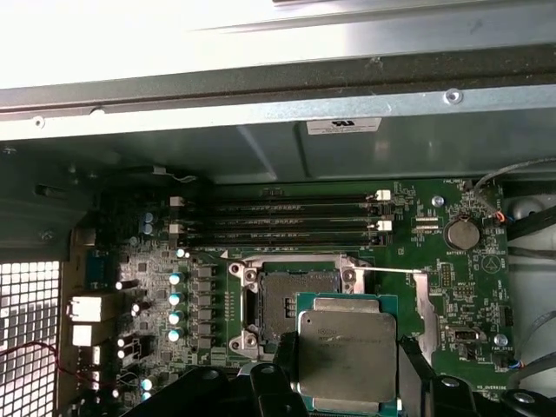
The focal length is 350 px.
**Question:** Measure the motherboard located at (452, 287) to the cpu located at (347, 352), straight line.
**Answer:** 0.122 meters

**Question:** the camera and the motherboard located at (452, 287) less than 0.3 meters apart? Write 1 for yes and 0 for no.
**Answer:** 1

**Question:** how far away is the cpu located at (347, 352) from the camera in this shot
**Answer:** 0.151 meters

**Question:** What's the camera depth reading for the surface at (152, 49)?
**Answer:** 0.306 meters

**Question:** Which object, the surface at (195, 227) or the surface at (60, 204), has more distance to the camera?
**Answer:** the surface at (195, 227)

**Question:** Pick the nearer of the surface at (202, 234) and the surface at (113, 163).
**Answer:** the surface at (113, 163)

**Question:** How far does the surface at (202, 234) sit from the surface at (40, 271)?
**Answer:** 0.107 meters

**Question:** Estimate the true distance between the surface at (287, 194) and the surface at (152, 49).
**Answer:** 0.186 meters

